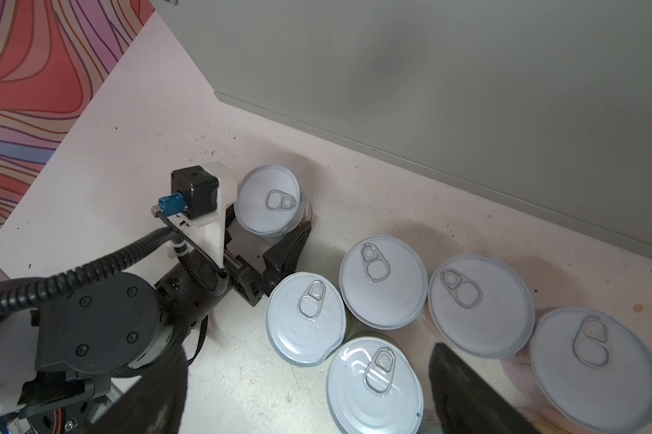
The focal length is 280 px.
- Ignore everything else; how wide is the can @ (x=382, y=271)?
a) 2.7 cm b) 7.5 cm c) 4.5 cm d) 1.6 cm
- b
